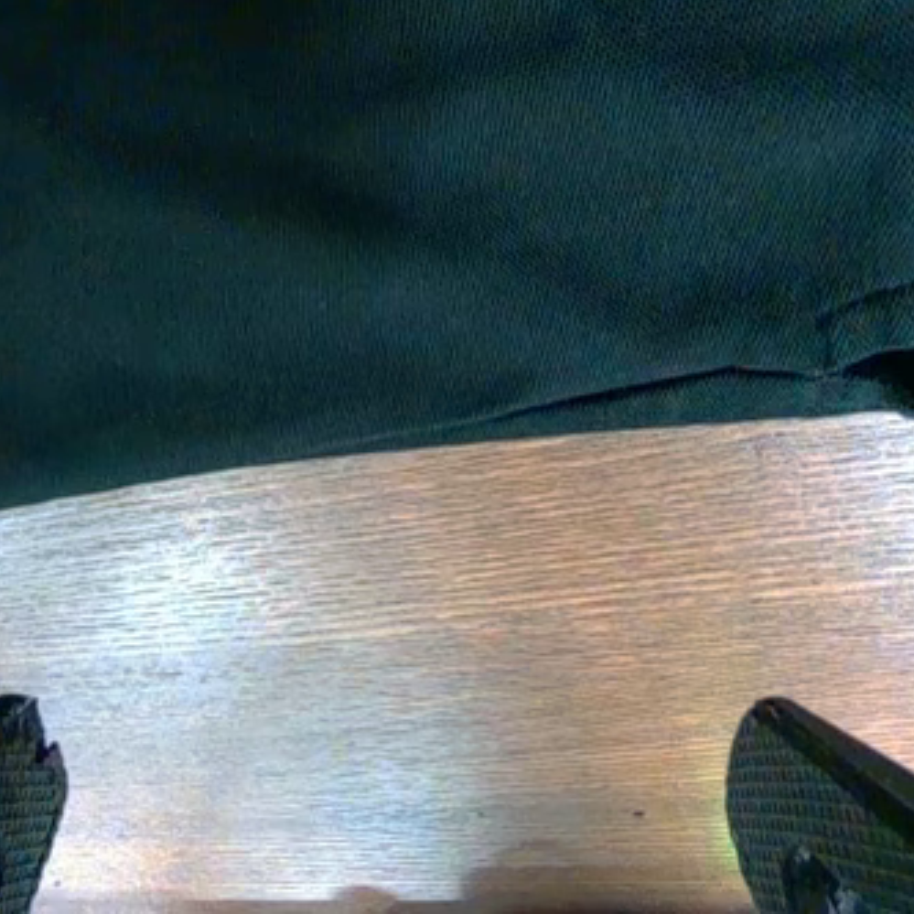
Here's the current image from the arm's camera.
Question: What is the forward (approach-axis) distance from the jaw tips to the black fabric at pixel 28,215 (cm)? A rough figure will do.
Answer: Around 10 centimeters forward.

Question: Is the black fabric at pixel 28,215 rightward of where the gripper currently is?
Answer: no

